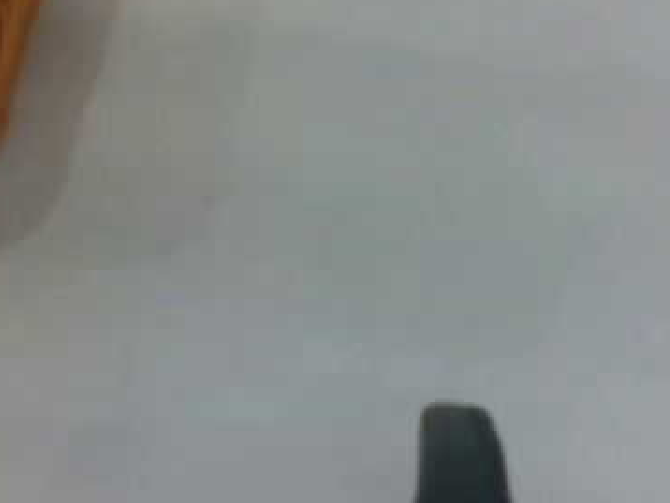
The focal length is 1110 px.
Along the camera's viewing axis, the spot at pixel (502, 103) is 19.1 inches out.
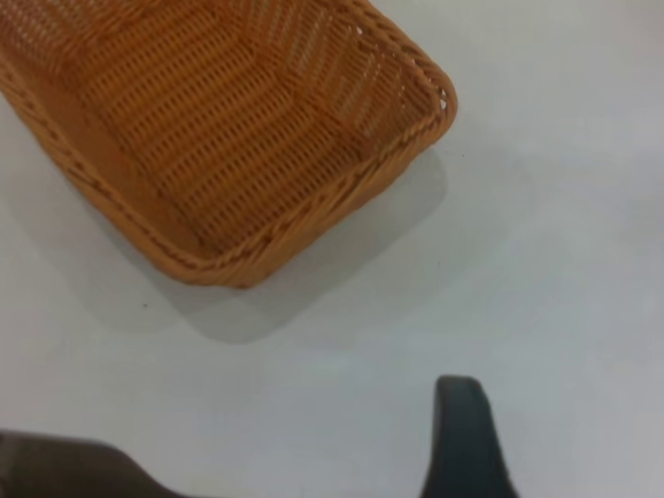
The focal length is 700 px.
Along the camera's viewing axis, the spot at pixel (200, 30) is 20.5 inches out.
